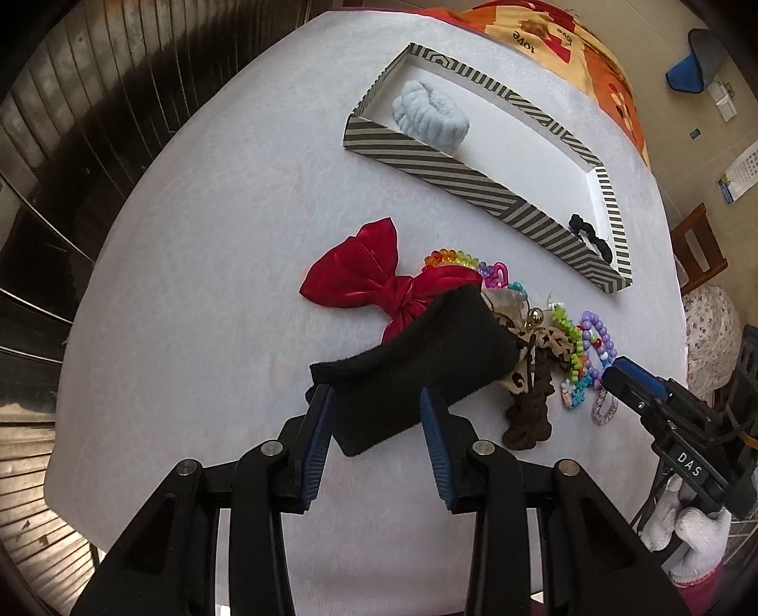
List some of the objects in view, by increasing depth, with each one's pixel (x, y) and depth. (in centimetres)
1. brown scrunchie: [530, 385], 14.0 cm
2. red hair bow: [359, 271], 17.0 cm
3. light blue scrunchie: [423, 113], 18.6 cm
4. striped box: [363, 136], 19.1 cm
5. colorful bead bracelet: [495, 276], 20.7 cm
6. purple bead bracelet: [595, 334], 23.1 cm
7. black scrunchie: [576, 224], 25.7 cm

